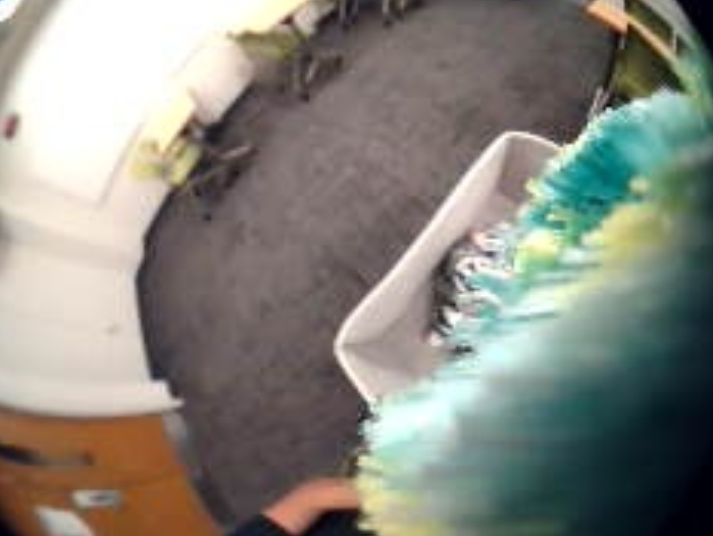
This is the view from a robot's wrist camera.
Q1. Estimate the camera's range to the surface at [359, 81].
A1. About 163 cm.

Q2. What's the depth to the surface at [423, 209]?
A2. About 128 cm.

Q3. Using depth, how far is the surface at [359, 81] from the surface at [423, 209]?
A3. About 132 cm.

